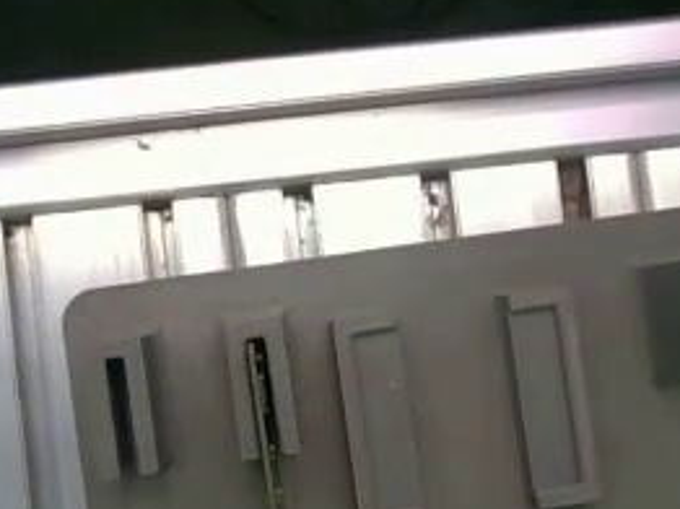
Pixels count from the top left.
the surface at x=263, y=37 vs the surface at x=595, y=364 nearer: the surface at x=595, y=364
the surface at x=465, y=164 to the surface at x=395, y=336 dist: 56 mm
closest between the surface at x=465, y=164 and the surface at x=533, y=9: the surface at x=465, y=164
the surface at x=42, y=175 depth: 290 mm
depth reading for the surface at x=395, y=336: 276 mm
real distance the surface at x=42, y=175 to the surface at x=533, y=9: 959 mm
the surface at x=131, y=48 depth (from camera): 1128 mm
